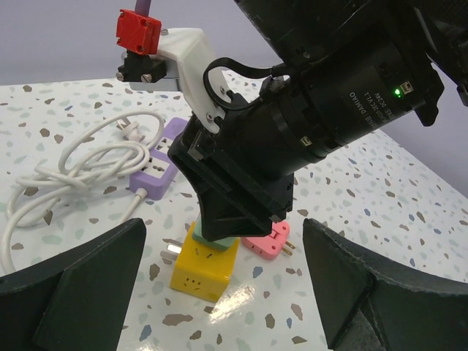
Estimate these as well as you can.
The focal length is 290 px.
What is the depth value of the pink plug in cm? 37.8 cm
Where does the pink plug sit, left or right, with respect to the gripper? Right
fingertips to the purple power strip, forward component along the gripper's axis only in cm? 17.5 cm
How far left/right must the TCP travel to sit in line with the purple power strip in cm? Left 10.3 cm
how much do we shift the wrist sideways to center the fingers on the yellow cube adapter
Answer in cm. Left 2.8 cm
